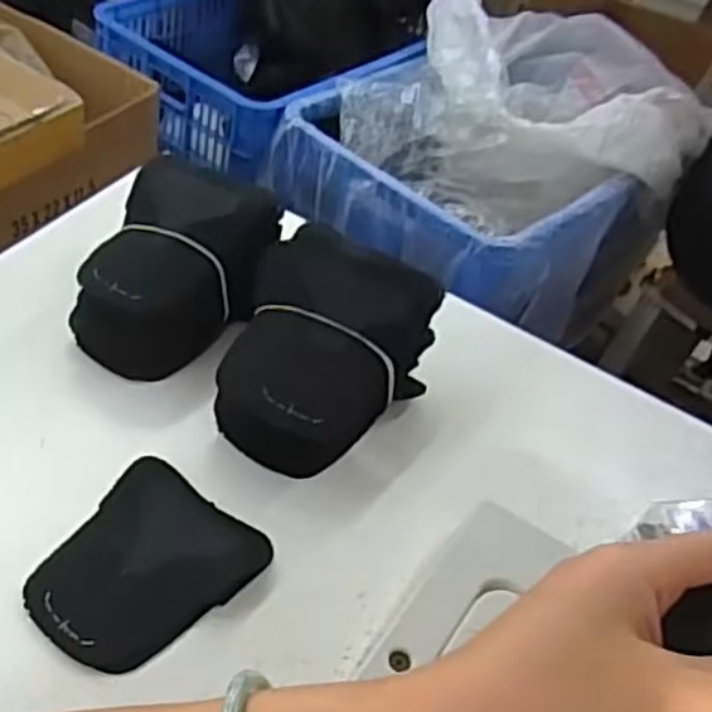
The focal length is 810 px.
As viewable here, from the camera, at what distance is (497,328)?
68.2 cm

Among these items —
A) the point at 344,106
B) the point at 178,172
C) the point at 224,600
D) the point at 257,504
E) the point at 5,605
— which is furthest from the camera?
the point at 344,106

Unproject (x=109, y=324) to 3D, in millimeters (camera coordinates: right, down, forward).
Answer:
(-174, -22, 557)

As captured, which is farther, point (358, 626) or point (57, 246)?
point (57, 246)

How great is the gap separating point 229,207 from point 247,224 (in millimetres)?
19

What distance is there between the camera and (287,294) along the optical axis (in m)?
0.547

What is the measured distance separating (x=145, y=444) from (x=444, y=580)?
205 millimetres

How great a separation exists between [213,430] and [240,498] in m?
0.059

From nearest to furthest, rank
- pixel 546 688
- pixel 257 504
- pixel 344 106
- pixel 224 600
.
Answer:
1. pixel 546 688
2. pixel 224 600
3. pixel 257 504
4. pixel 344 106

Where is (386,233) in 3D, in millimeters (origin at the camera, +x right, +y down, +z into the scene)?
(29, -157, 1170)

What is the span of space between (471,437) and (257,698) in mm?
355

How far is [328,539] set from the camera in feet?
1.646

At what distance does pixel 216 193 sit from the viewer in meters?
0.582

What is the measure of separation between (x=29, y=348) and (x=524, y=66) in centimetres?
111.0

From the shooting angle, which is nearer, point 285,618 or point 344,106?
point 285,618

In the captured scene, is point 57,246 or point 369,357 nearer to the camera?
point 369,357

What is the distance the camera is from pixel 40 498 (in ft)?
1.529

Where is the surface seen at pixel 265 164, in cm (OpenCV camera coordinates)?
(-14.5, -27.7, 126.2)

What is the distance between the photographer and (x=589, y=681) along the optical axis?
25.3 centimetres

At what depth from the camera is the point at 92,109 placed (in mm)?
1168

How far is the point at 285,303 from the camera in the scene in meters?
0.548

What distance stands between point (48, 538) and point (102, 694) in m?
0.102

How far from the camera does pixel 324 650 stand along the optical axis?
0.450 meters
